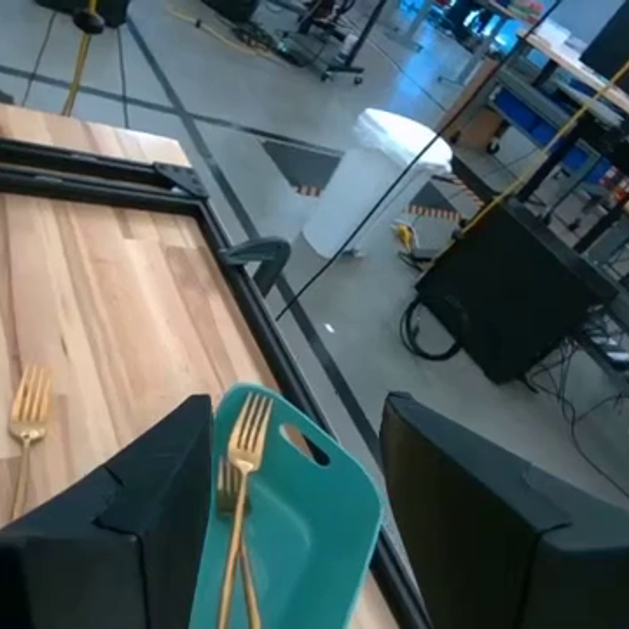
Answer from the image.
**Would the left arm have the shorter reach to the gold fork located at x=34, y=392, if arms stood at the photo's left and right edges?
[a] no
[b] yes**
[b] yes

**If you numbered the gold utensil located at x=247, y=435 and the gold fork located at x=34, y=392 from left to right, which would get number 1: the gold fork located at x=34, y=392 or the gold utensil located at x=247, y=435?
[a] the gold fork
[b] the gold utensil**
[a] the gold fork

